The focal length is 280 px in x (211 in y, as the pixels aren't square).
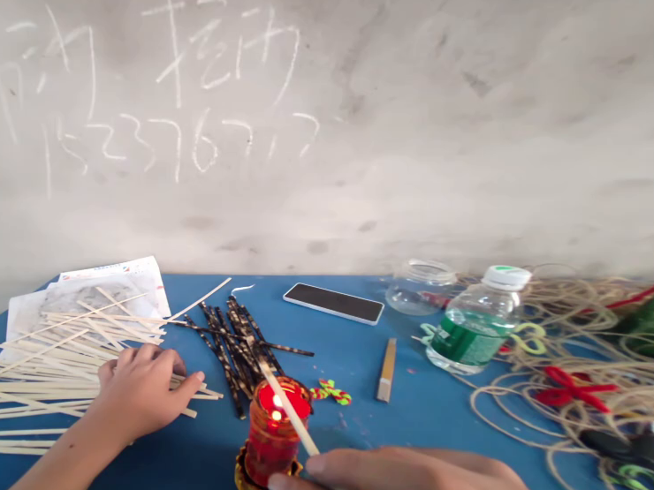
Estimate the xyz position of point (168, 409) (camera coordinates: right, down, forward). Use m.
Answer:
(-0.139, 0.207, 0.213)

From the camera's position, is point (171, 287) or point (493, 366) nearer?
point (493, 366)

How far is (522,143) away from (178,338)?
71.5 cm

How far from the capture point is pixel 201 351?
0.348 metres

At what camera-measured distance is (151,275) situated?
1.812 feet

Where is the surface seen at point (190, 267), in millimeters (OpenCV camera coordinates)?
(-320, 69, 617)

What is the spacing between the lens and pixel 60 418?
19.9cm

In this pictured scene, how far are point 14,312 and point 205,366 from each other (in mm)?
397

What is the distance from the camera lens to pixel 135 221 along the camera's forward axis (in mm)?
527

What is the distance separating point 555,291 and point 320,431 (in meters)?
0.549

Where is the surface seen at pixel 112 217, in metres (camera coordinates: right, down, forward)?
(-0.458, -0.090, 0.507)

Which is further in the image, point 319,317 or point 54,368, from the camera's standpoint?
point 319,317

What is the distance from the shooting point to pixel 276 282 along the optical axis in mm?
613

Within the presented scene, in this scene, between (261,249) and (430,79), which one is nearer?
(430,79)

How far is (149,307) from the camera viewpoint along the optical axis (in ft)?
1.399

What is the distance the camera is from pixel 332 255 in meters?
0.689

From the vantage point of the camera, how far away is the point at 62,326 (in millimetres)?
324

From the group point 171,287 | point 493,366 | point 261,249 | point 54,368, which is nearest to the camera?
point 54,368

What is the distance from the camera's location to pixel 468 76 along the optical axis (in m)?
0.560

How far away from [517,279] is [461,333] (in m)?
0.100

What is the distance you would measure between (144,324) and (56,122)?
1.706ft

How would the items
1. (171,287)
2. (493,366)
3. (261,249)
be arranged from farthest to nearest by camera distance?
(261,249)
(171,287)
(493,366)

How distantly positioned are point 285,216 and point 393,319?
32.8 centimetres
